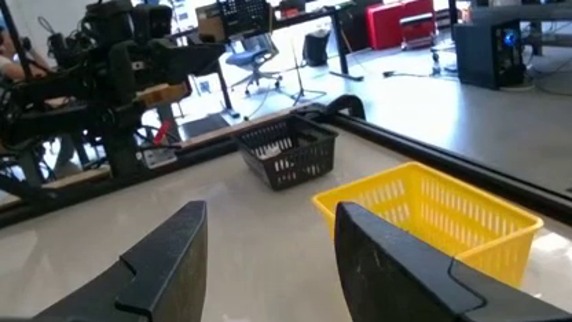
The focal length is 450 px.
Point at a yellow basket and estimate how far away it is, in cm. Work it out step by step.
Position in the image: (457, 218)
Edge pixels: (333, 189), (531, 242)
Span in the image = sqrt((531 - 333)^2 + (242 - 189)^2) = 205 px
True span ≈ 17.1 cm
Distance from the camera = focal length * true span / span in the image = 450 * 17.1 / 205 = 37.5 cm
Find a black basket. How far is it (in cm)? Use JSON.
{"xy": [292, 135], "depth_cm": 76.1}
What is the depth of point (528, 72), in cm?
328.1
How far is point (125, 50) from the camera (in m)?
0.582
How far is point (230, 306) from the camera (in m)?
0.371
